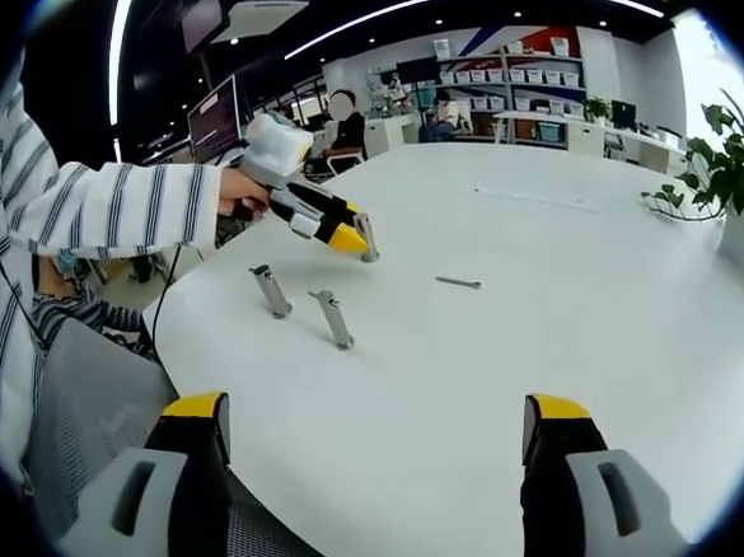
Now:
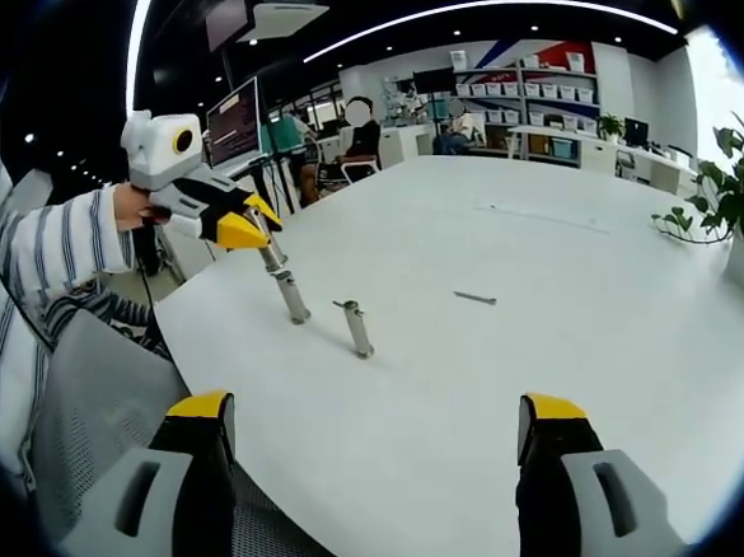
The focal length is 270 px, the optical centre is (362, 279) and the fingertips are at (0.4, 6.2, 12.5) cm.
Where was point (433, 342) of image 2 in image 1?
[415, 331]
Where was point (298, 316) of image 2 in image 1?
[279, 310]
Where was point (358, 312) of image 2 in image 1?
[332, 301]
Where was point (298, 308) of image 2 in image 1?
[278, 302]
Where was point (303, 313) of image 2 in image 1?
[284, 307]
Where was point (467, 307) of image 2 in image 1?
[451, 293]
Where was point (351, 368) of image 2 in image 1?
[332, 360]
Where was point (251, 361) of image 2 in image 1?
[235, 358]
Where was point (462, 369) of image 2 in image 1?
[445, 358]
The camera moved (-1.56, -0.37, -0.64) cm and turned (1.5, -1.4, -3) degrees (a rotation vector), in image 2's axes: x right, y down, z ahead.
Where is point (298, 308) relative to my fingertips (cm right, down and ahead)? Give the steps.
In image 1: (278, 302)
Lens distortion: too large to triangulate
Depth by eye ~ 31.0 cm
Right of the camera ~ -7.5 cm
Down from the camera ~ 3.4 cm
From the fingertips = (right, down, depth) - fingertips = (-7.5, 3.4, 31.0) - (0.4, 6.2, 12.5) = (-7.9, -2.8, 18.5) cm
Would the fingertips close on that exact spot? no
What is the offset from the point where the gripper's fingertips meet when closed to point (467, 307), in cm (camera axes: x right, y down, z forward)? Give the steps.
In image 1: (451, 293)
Lens distortion: too large to triangulate
Depth by eye ~ 28.4 cm
Right of the camera ~ 11.7 cm
Down from the camera ~ 3.1 cm
From the fingertips = (right, down, depth) - fingertips = (11.7, 3.1, 28.4) - (0.4, 6.2, 12.5) = (11.3, -3.1, 15.9) cm
Would the fingertips close on that exact spot? no
